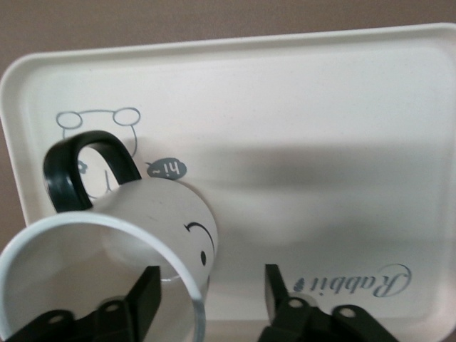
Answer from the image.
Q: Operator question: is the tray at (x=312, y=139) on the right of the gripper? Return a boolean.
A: true
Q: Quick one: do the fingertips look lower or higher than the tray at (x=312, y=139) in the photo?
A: lower
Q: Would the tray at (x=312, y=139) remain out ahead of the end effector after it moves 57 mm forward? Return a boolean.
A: false
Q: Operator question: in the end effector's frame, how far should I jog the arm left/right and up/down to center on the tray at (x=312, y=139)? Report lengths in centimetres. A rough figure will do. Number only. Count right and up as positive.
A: 6, 8
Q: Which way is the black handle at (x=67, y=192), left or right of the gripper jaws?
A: left
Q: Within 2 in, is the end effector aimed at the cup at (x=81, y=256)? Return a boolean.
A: false
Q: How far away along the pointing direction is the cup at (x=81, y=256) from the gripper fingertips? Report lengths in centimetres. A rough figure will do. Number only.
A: 1
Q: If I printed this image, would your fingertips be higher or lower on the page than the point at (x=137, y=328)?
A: higher
